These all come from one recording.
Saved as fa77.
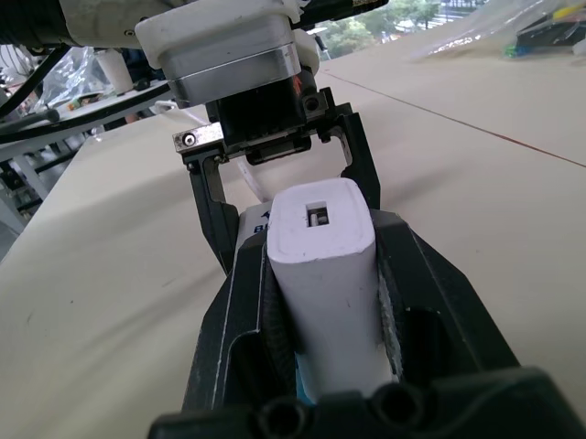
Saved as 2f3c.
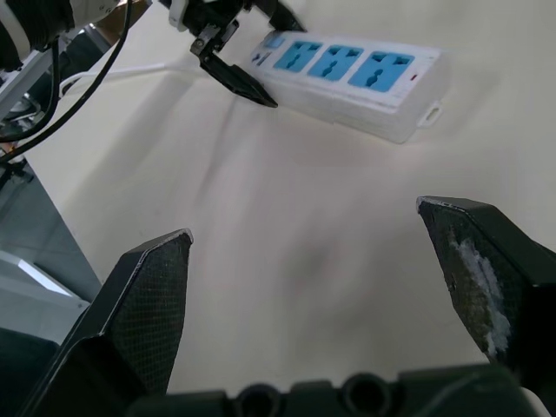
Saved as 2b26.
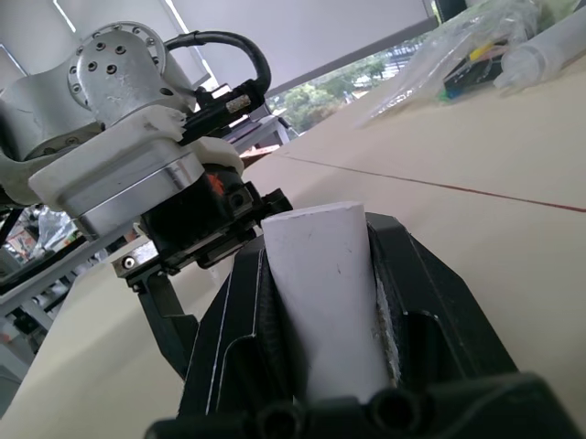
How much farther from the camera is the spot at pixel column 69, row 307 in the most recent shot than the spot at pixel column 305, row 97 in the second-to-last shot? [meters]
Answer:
0.241 meters.
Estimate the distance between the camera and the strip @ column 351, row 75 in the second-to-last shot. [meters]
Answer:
0.216 meters.
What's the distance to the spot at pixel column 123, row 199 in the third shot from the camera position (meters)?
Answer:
0.110 meters.
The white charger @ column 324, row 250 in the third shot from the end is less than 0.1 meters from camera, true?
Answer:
Yes.
